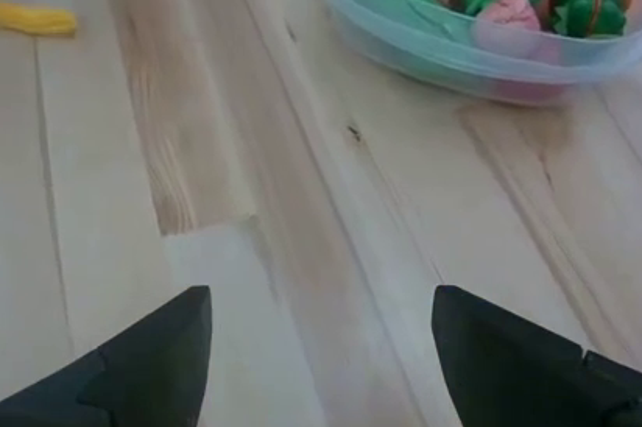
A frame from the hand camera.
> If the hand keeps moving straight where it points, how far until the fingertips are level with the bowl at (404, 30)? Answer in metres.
~0.151 metres
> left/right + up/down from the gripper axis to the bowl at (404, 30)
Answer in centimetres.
right 4.8 centimetres and up 5.5 centimetres
